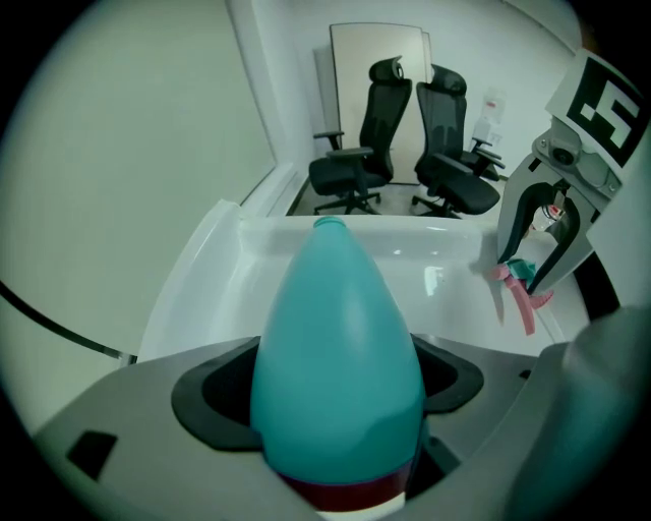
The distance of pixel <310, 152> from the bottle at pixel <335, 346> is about 235.5 centimeters.
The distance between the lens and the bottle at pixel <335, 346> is 5.8 centimeters.
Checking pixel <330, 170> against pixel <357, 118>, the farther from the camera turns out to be pixel <357, 118>.
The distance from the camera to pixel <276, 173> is 133.6 centimeters.
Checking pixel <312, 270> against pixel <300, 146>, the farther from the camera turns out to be pixel <300, 146>.
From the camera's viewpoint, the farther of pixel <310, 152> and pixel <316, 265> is pixel <310, 152>.
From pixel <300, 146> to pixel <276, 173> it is 54.6 centimeters.
